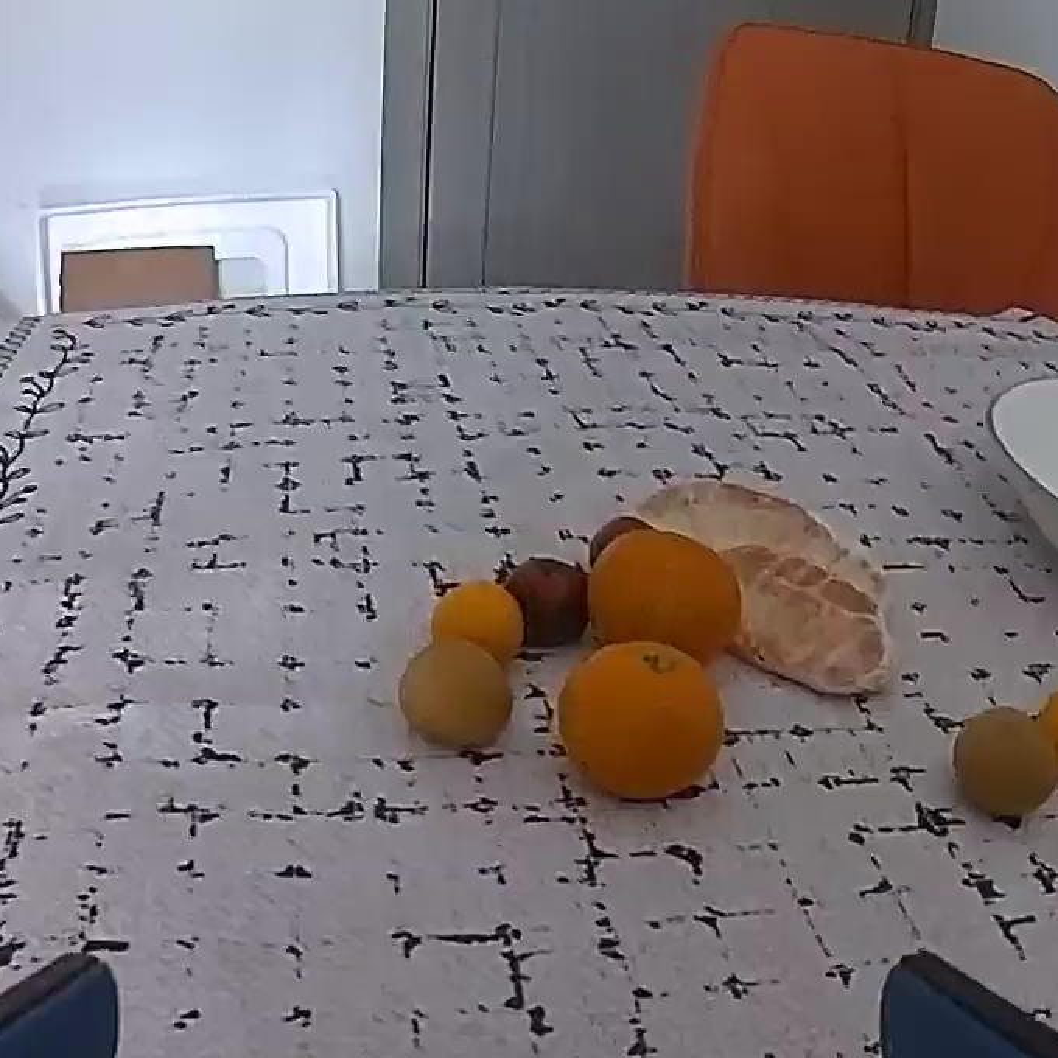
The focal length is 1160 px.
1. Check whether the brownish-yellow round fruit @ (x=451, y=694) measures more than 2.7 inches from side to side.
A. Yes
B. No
B. No
